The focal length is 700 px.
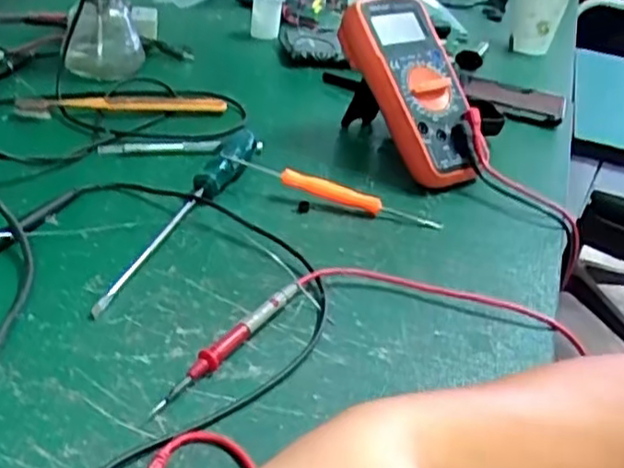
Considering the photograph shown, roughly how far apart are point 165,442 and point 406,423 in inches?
5.91

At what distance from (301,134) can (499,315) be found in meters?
0.265

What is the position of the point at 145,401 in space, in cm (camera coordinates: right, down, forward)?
(-8.5, 8.5, 35.2)

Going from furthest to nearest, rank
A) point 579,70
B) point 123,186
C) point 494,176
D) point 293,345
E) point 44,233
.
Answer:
point 579,70
point 494,176
point 123,186
point 44,233
point 293,345

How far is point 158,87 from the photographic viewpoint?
670 mm

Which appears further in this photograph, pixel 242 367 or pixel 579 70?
pixel 579 70

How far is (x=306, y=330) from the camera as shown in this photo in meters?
0.415

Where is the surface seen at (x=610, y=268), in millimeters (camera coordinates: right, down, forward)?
(704, 82, 1688)

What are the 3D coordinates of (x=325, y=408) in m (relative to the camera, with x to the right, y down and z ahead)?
(0.007, 0.091, 0.366)

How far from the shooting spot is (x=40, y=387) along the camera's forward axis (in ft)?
1.154

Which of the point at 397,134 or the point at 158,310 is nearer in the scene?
the point at 158,310

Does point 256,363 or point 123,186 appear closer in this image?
point 256,363

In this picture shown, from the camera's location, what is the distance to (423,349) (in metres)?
0.417

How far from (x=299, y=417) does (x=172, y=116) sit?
35.7 cm

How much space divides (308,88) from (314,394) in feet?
1.403

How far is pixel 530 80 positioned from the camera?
3.367ft

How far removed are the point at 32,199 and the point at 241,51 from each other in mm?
400

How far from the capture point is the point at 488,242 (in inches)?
20.82

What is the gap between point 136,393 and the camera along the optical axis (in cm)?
35.6

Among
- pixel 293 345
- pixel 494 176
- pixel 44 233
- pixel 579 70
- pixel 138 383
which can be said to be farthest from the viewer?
pixel 579 70

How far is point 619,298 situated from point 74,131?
5.525 ft

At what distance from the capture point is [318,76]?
754 millimetres

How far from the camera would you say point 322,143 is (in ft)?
2.067
